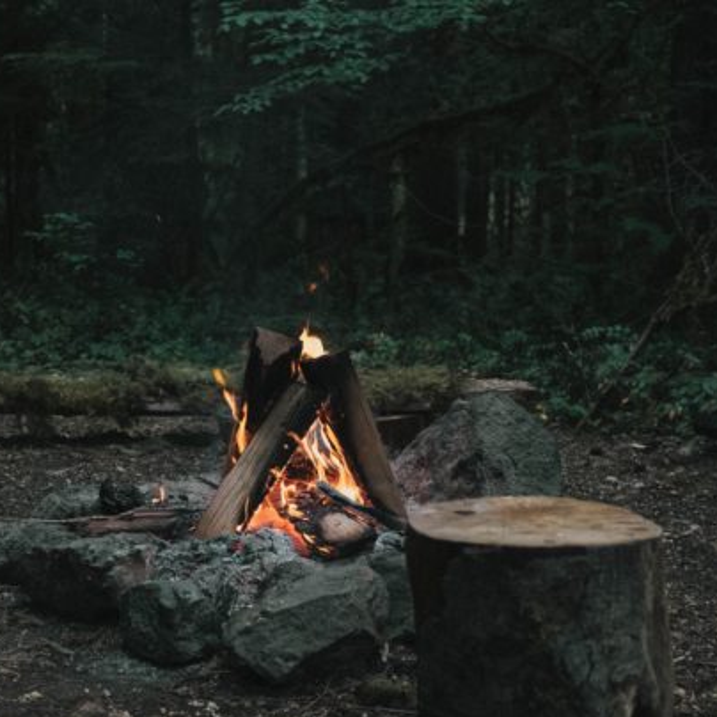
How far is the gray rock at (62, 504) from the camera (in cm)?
579.7
